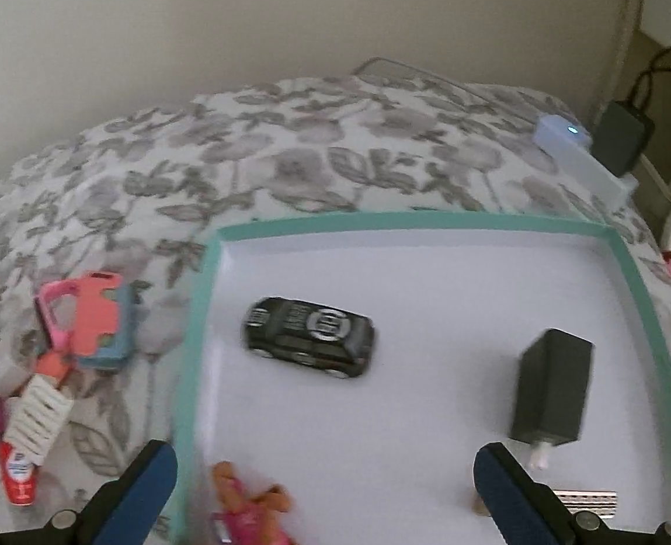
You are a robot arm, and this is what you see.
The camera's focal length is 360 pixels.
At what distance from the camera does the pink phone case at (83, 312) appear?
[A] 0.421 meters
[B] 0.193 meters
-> B
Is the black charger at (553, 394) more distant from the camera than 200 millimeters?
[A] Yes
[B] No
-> B
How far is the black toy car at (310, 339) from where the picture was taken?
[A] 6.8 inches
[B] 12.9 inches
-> A
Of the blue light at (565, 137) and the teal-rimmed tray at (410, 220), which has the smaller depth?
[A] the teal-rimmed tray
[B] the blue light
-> A
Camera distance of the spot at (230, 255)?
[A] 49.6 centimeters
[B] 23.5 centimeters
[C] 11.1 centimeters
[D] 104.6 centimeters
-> B
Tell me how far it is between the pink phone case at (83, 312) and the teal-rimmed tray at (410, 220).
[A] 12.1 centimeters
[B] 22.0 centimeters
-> B
